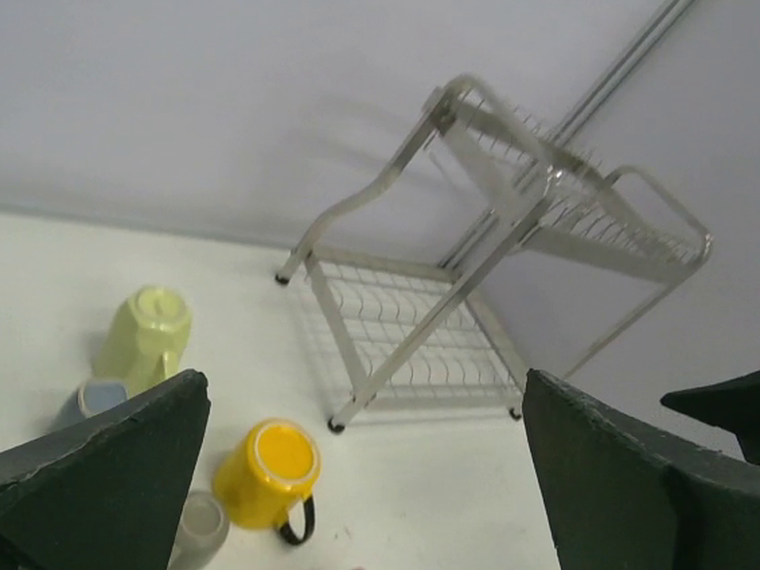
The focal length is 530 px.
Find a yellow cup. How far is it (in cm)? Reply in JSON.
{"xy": [272, 471], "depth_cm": 50.0}
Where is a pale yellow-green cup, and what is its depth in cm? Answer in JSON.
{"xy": [148, 332], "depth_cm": 50.5}
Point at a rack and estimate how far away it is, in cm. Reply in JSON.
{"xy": [394, 356], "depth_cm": 60.5}
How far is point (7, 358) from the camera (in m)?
0.521
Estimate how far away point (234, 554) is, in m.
0.513
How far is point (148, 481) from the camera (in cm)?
10.8
